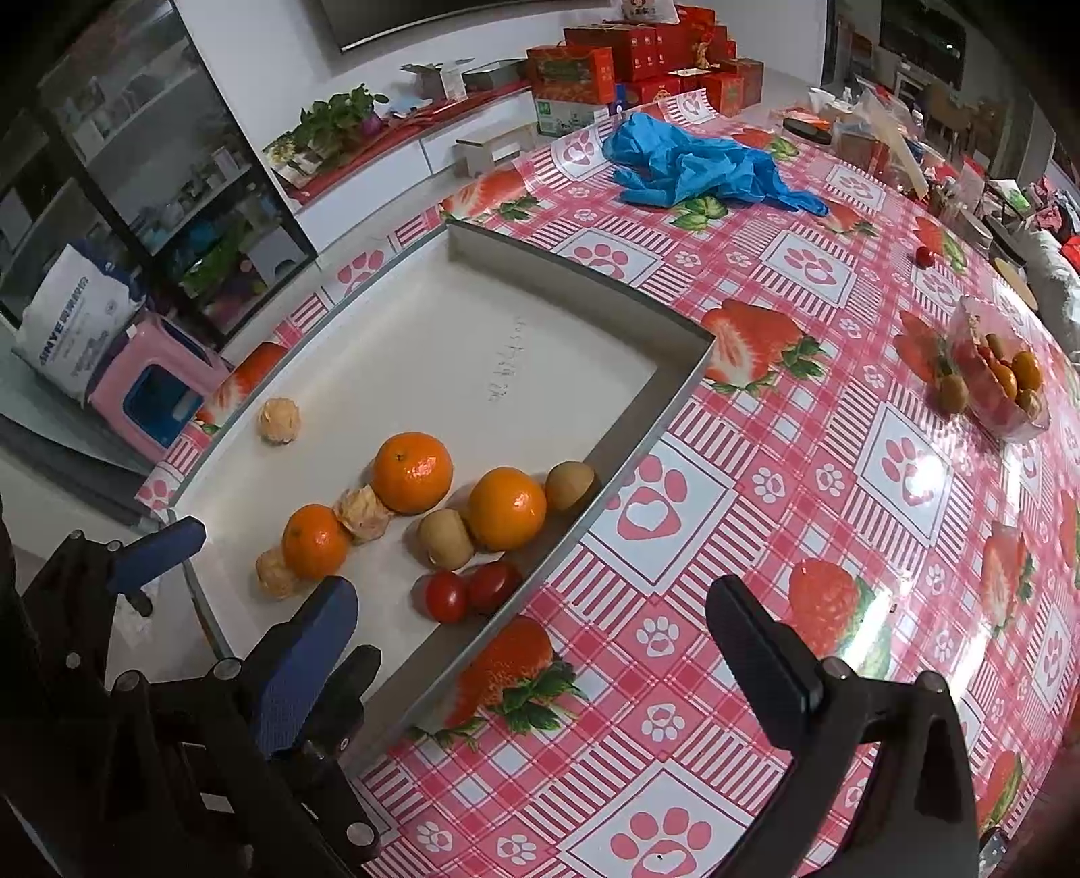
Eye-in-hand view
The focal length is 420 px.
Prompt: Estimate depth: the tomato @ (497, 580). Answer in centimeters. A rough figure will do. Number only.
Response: 17

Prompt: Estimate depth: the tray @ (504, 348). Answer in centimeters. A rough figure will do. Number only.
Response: 24

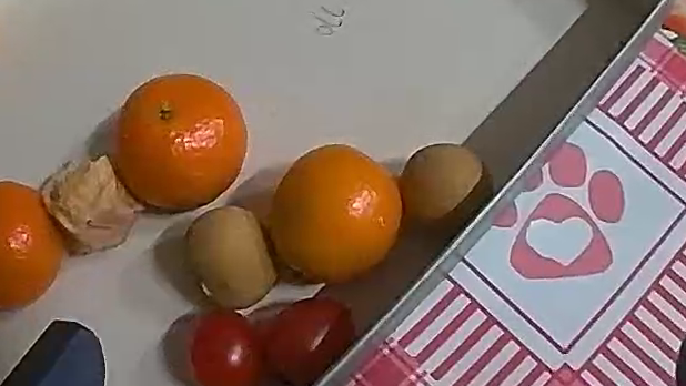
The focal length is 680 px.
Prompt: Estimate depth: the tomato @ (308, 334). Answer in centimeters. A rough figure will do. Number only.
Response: 16

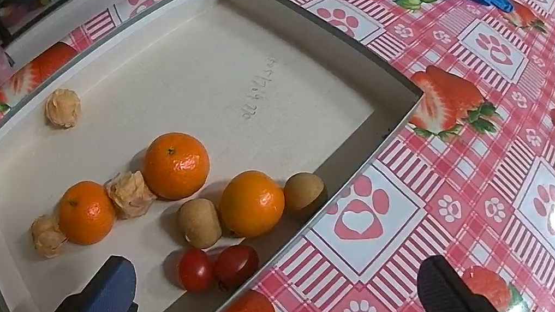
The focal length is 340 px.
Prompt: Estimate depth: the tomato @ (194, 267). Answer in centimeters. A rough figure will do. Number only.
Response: 17

